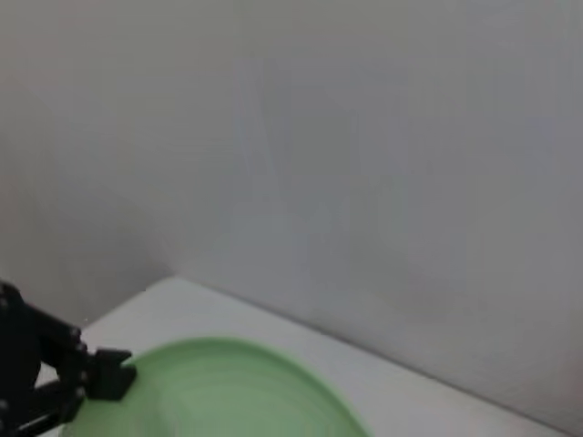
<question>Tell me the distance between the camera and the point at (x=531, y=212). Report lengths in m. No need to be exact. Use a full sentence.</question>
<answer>From the lens, the point at (x=531, y=212) is about 0.40m away.</answer>
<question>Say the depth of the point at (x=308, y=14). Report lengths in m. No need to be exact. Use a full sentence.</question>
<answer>The distance between the lens and the point at (x=308, y=14) is 0.43m.</answer>
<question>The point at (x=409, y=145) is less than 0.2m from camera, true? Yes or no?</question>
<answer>no</answer>
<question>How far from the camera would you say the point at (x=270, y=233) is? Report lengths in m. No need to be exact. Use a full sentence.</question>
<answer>The estimated depth of the point at (x=270, y=233) from the camera is 0.61m.</answer>
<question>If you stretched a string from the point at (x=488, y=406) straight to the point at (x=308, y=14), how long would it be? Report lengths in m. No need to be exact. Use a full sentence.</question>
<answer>The distance from the point at (x=488, y=406) to the point at (x=308, y=14) is 0.40m.</answer>
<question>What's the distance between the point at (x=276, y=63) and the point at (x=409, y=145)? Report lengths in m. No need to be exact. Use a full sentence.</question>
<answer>The estimated distance from the point at (x=409, y=145) to the point at (x=276, y=63) is 0.14m.</answer>
